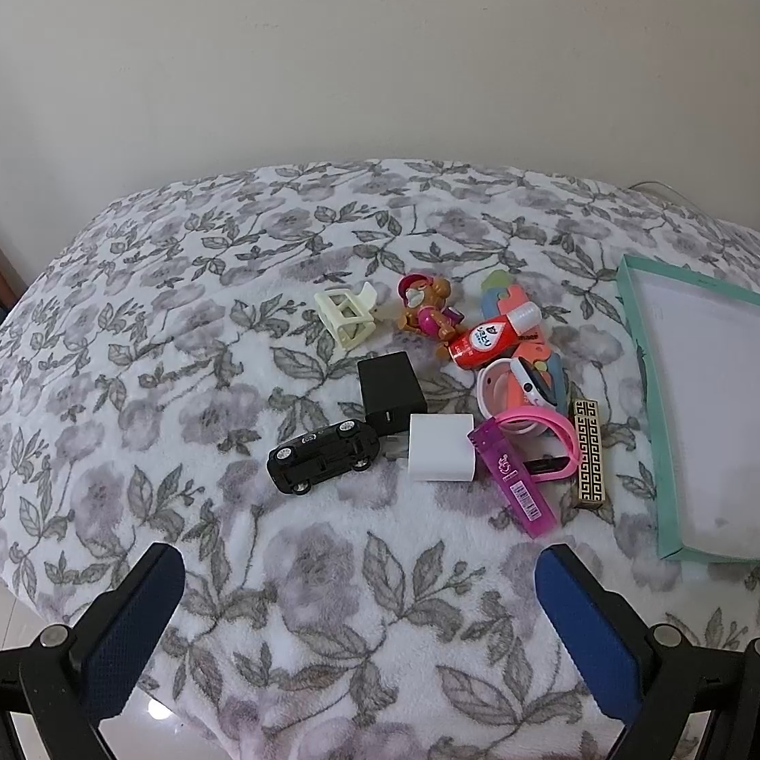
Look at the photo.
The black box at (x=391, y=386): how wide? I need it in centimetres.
Roughly 3.9 centimetres.
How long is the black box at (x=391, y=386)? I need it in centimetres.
I'd say 5.6 centimetres.
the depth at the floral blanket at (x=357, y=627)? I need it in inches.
It's about 9.0 inches away.
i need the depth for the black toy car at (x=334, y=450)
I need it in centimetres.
Close to 26.9 centimetres.
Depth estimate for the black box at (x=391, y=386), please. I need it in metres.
It's roughly 0.282 metres from the lens.
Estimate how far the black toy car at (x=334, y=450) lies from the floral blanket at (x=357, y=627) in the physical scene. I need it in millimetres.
Approximately 113 millimetres.
